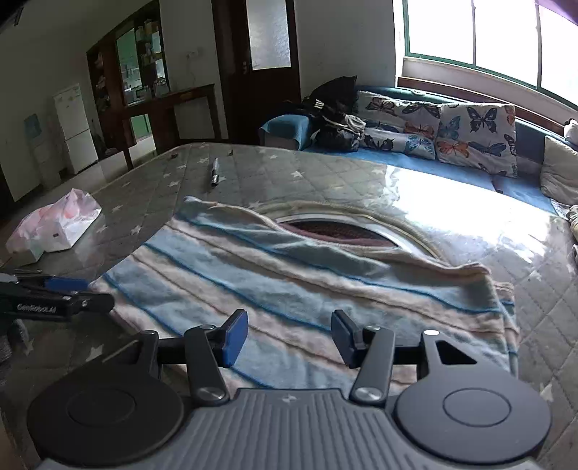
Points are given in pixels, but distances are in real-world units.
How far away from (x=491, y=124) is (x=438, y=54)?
46.61 inches

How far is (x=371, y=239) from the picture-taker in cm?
30.2

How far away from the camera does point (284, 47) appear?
205.0 centimetres

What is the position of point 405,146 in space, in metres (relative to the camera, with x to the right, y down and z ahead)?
(0.689, -0.613, 1.398)

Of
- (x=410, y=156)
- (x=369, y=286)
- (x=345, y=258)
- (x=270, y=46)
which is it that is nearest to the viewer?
(x=369, y=286)

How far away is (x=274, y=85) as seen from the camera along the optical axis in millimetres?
2198

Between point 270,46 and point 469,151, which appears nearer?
point 469,151

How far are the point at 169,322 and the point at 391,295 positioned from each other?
0.638ft

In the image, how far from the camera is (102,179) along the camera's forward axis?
271.2 centimetres

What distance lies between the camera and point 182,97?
2.131 metres

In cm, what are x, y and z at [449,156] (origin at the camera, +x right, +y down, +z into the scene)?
(94.9, -55.2, 131.0)

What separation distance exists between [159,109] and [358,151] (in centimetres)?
198.0

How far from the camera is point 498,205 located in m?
0.350

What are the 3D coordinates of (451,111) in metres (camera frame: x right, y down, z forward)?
(1.024, -0.876, 1.295)

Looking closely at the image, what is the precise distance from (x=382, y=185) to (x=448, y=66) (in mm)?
2338

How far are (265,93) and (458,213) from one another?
2494mm

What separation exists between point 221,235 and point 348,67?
1.964 m

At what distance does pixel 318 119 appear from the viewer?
4.673 feet

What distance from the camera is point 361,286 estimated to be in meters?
0.229

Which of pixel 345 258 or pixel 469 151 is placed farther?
pixel 469 151

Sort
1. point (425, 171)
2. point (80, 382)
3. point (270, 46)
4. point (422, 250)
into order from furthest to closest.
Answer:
1. point (270, 46)
2. point (425, 171)
3. point (422, 250)
4. point (80, 382)

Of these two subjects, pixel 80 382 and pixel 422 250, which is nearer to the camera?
pixel 80 382

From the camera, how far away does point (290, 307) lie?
0.733ft
